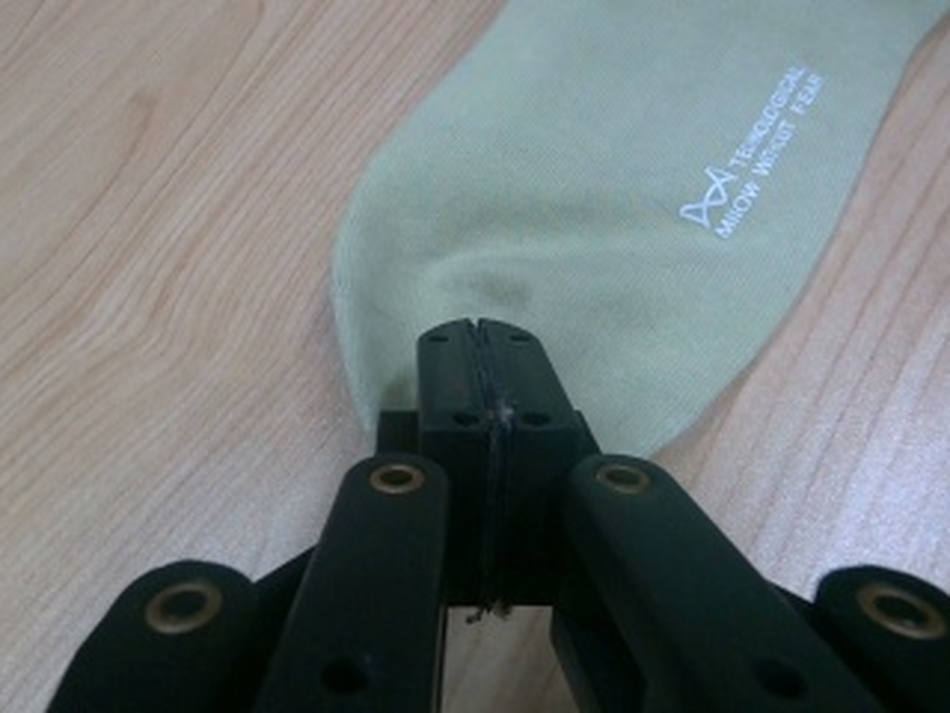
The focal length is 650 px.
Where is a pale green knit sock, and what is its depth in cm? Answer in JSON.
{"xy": [598, 200], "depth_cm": 10.7}
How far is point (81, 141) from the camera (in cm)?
15.7
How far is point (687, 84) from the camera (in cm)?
13.1
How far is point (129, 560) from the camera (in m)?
0.112
